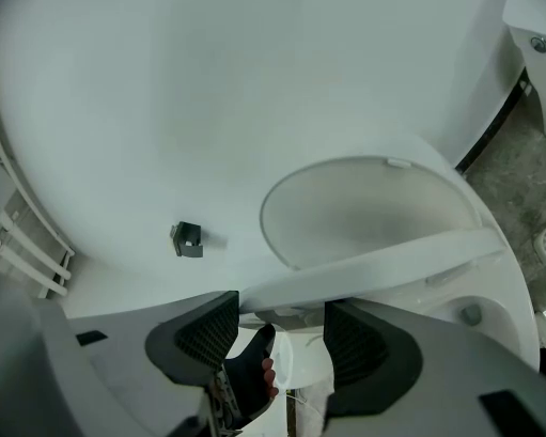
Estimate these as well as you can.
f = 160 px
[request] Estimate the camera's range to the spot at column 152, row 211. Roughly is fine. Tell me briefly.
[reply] The camera is separated from the spot at column 152, row 211 by 25 in.
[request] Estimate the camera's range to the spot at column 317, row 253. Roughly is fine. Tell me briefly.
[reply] The camera is separated from the spot at column 317, row 253 by 12 in.
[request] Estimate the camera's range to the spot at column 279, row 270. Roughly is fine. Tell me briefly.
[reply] The camera is separated from the spot at column 279, row 270 by 42 in.
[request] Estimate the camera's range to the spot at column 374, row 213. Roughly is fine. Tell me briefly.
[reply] The camera is separated from the spot at column 374, row 213 by 8 in.
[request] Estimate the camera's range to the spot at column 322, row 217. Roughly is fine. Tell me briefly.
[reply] The camera is separated from the spot at column 322, row 217 by 9 in.
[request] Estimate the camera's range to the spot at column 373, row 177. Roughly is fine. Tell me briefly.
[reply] The camera is separated from the spot at column 373, row 177 by 7 in.
